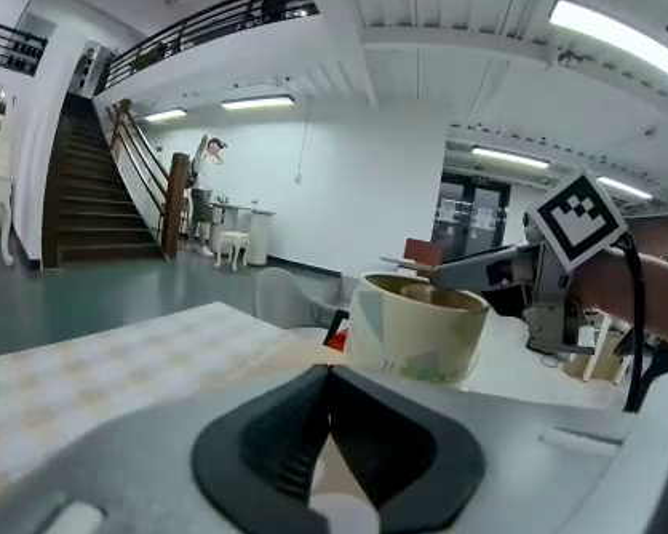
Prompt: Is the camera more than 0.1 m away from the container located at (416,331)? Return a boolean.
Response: True

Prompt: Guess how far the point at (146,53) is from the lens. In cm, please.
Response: 260.6 cm

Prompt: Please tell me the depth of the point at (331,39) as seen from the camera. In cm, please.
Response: 160.3 cm

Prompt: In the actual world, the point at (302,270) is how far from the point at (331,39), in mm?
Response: 2705 mm

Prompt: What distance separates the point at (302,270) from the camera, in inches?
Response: 130.1 in

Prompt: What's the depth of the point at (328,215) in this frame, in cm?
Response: 321.2 cm

